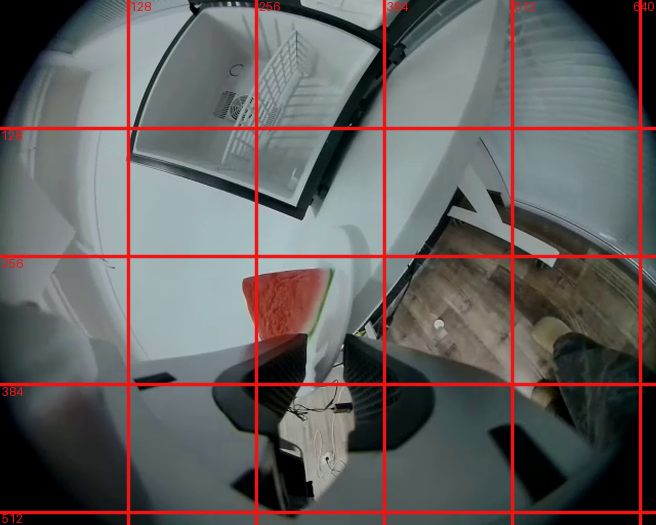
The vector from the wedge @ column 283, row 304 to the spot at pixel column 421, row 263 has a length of 95.0 cm.
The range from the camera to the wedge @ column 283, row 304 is 13.0 cm.
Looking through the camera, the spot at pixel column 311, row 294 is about 12.8 cm away.
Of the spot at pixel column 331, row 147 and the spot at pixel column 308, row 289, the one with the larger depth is the spot at pixel column 331, row 147.
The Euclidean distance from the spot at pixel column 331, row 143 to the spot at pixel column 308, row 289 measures 25.9 cm.
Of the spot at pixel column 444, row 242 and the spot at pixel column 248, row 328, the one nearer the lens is the spot at pixel column 444, row 242.
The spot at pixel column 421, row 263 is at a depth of 85.8 cm.
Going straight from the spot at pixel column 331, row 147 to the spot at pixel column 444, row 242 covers 83.0 cm.
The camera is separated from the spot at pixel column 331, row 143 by 23.9 cm.
